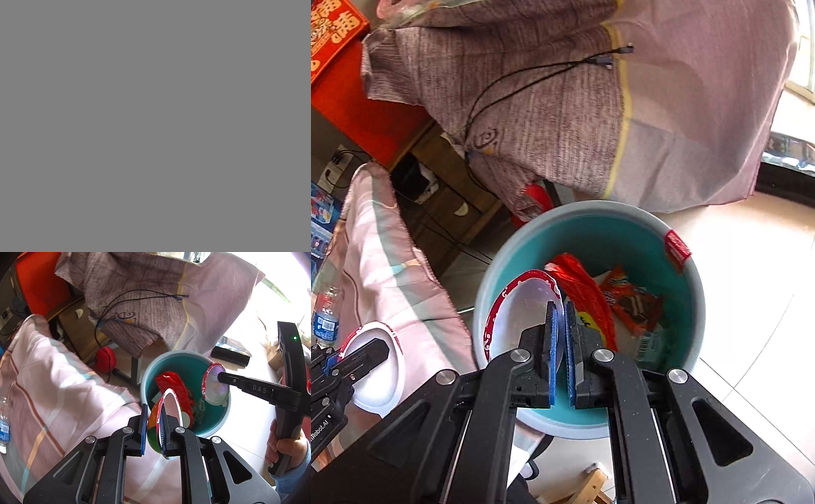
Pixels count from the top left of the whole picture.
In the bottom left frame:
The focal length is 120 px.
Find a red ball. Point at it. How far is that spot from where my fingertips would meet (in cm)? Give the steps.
Where the fingertips would meet: at (152, 408), depth ≈ 13.1 cm
Red ball: at (106, 360), depth ≈ 65.6 cm
Ahead = object depth − fingertip depth = 65.6 − 13.1 = 52.5 cm
Right of the fingertips ≈ -26.7 cm
Down from the fingertips ≈ -13.4 cm
Distance = √(ahead² + right² + down²) = √(52.5² + (-26.7)² + (-13.4)²) = 60.4 cm
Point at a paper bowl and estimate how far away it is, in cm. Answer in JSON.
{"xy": [173, 407], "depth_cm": 14.2}
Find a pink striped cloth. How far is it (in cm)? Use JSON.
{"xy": [58, 391], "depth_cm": 15.4}
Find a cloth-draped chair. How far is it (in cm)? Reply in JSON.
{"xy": [156, 300], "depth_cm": 34.2}
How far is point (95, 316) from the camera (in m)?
0.365
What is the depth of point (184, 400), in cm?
34.6
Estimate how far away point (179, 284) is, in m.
0.378
